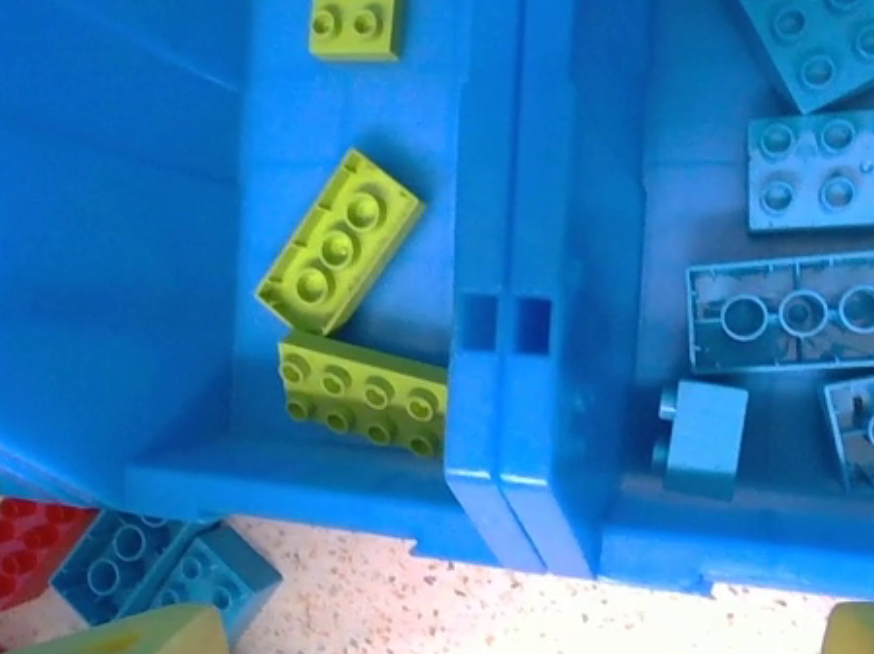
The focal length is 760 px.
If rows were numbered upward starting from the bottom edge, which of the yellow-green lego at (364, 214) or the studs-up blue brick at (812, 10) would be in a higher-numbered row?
The studs-up blue brick
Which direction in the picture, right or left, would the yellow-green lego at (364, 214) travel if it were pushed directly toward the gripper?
Right
